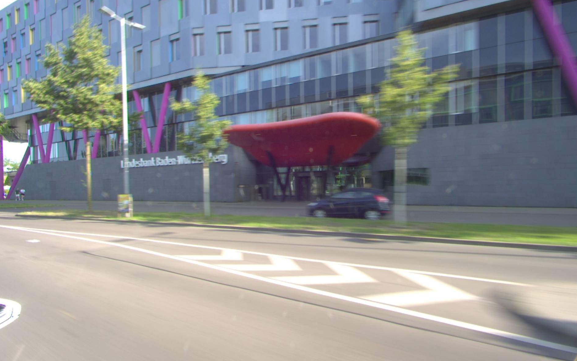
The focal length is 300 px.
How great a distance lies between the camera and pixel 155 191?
31567 mm

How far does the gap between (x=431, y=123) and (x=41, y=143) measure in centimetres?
4883

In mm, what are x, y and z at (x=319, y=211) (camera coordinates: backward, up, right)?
(-14408, -1448, 1491)

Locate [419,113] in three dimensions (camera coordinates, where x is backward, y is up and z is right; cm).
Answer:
(-1027, 216, 444)

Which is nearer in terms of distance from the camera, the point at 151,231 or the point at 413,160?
the point at 151,231

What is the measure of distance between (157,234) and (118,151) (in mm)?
31962

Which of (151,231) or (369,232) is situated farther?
(151,231)

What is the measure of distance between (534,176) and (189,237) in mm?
19087

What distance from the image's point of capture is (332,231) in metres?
9.82

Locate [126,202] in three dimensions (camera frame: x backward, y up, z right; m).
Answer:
(-15.84, -1.11, -8.55)

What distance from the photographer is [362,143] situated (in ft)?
67.7

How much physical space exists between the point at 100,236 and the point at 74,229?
9.45 feet

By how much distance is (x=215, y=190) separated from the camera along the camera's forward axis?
27.9 metres

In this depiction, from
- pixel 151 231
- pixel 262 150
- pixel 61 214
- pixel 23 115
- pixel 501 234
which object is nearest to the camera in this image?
pixel 501 234

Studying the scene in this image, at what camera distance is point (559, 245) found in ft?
24.6

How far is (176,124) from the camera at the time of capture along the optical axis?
32067mm

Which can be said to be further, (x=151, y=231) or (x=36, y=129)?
(x=36, y=129)

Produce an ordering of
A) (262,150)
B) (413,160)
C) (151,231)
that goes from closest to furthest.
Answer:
1. (151,231)
2. (413,160)
3. (262,150)

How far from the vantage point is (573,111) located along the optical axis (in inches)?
686

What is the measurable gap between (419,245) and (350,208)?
5.89 metres

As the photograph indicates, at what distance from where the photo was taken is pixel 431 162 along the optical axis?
19.8 metres

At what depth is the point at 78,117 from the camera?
59.0 feet

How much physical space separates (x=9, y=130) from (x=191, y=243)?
32.6 metres
